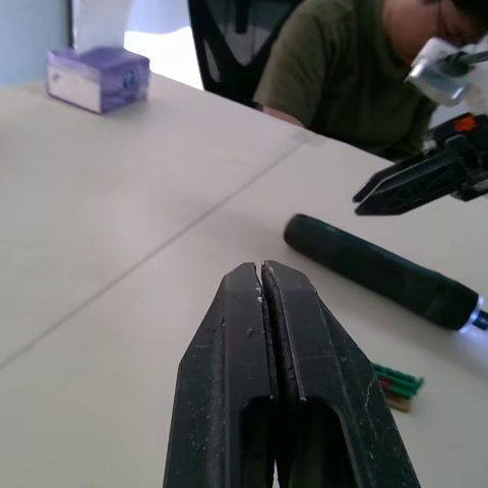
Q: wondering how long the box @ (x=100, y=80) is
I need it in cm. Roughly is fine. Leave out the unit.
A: 15
